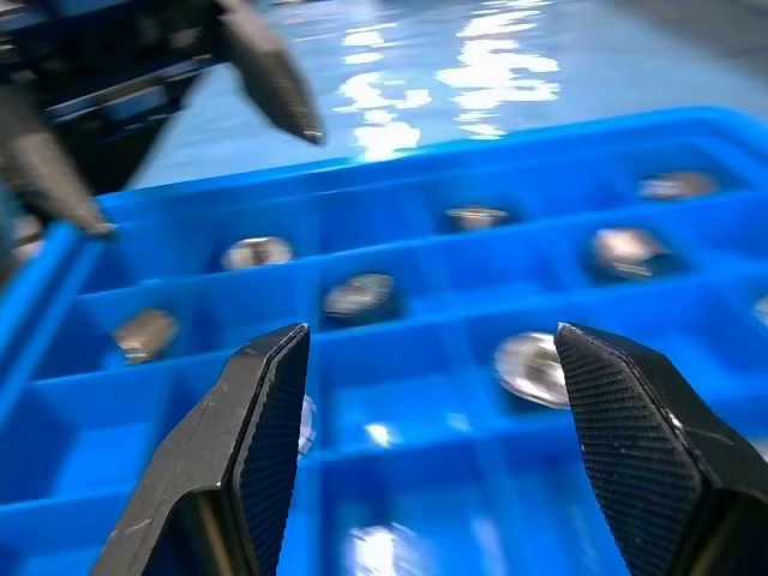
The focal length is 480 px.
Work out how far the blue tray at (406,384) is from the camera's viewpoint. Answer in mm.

184 mm

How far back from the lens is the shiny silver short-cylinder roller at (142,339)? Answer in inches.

7.2 in

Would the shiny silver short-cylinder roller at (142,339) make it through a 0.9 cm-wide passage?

no

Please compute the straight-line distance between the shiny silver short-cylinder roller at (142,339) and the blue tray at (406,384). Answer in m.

0.104 m

